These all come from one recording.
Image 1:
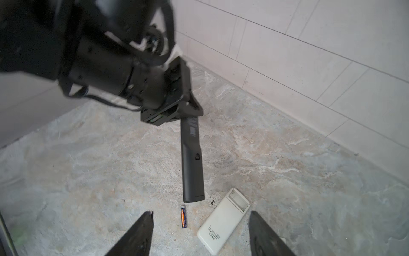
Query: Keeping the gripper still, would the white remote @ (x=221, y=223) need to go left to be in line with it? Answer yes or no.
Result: yes
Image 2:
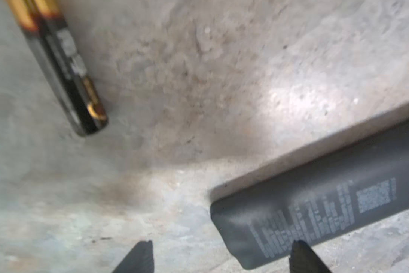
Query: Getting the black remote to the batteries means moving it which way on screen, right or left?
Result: left
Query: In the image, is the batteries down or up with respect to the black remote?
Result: up
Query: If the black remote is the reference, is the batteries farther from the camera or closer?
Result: closer
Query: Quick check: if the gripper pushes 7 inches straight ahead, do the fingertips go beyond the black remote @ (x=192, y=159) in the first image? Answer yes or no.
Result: yes
